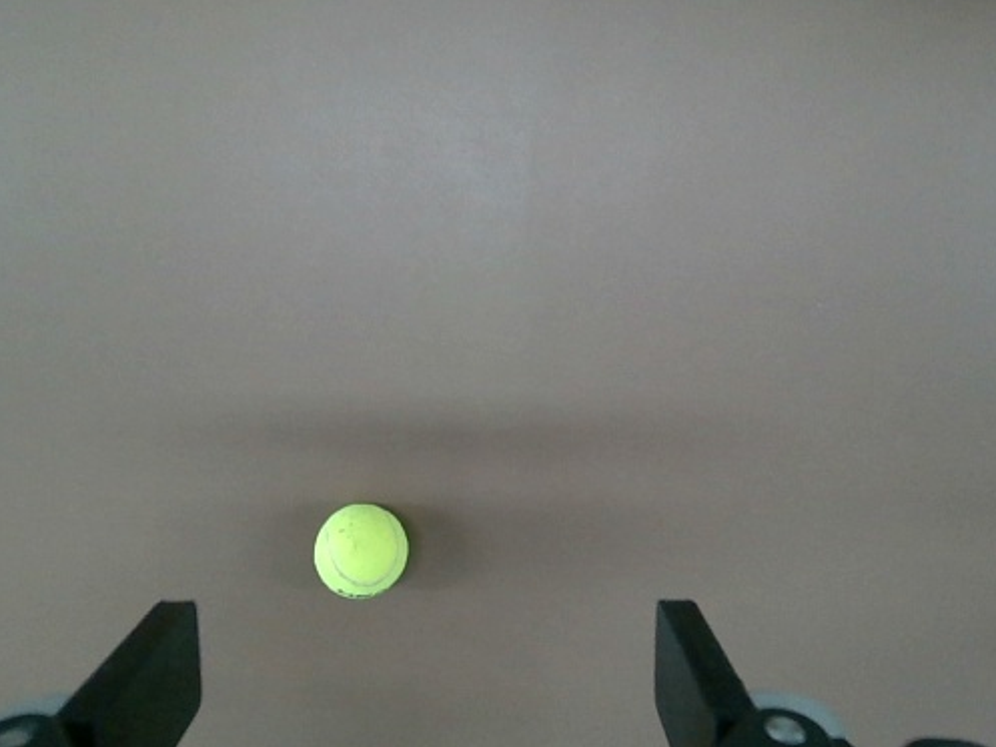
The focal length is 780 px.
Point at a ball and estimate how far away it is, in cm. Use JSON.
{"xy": [359, 553], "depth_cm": 53.3}
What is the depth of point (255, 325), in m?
0.576
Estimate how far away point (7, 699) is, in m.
0.596
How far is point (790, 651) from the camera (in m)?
0.596
